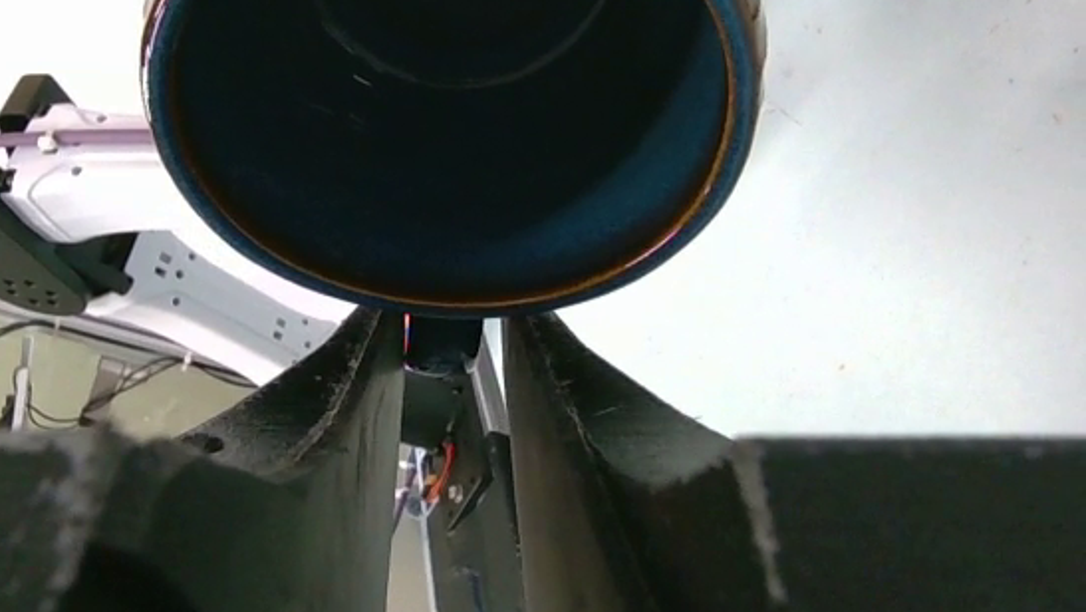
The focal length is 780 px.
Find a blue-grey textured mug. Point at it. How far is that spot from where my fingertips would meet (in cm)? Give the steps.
Where the fingertips would meet: at (453, 293), depth ~ 14.9 cm
Blue-grey textured mug: at (453, 42), depth ~ 15.1 cm
Ahead = object depth - fingertip depth = 15.1 - 14.9 = 0.2 cm
Right of the fingertips ~ 0.0 cm
Down from the fingertips ~ -4.8 cm
Distance = sqrt(ahead**2 + right**2 + down**2) = sqrt(0.2**2 + 0.0**2 + (-4.8)**2) = 4.8 cm
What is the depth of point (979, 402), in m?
0.283
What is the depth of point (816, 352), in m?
0.360
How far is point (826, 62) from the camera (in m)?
0.423
